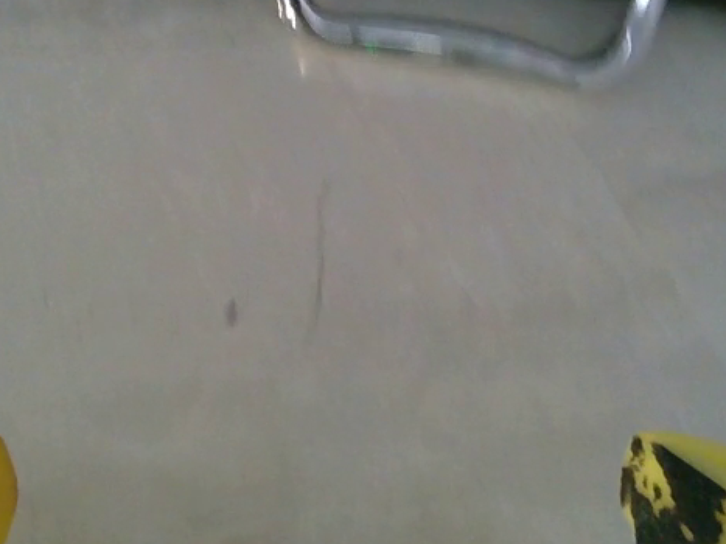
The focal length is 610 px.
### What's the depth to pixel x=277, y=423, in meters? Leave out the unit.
0.131

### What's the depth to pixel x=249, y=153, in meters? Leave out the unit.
0.151

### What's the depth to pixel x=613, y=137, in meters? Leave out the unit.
0.177

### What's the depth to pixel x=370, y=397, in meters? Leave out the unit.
0.138

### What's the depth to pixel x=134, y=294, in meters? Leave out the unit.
0.134

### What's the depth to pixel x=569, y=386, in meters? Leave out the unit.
0.149

